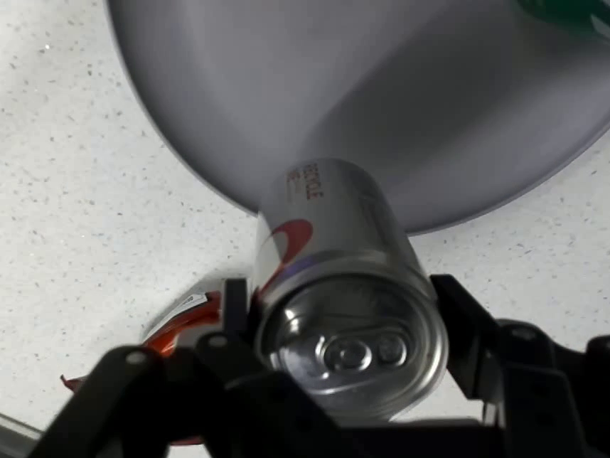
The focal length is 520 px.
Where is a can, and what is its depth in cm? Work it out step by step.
Location: (350, 333)
Opposite edges: (255, 336), (416, 256)
Span in pixels = sqrt((416 - 255)**2 + (336 - 256)**2) = 180 px
Physical span ~ 5.2 cm
Distance = focal length * physical span / span in pixels = 520 * 5.2 / 180 = 15.0 cm
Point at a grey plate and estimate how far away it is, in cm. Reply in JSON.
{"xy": [442, 91], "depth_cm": 26.5}
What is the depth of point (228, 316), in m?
0.144
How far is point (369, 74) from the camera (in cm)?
25.9
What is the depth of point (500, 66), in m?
0.259
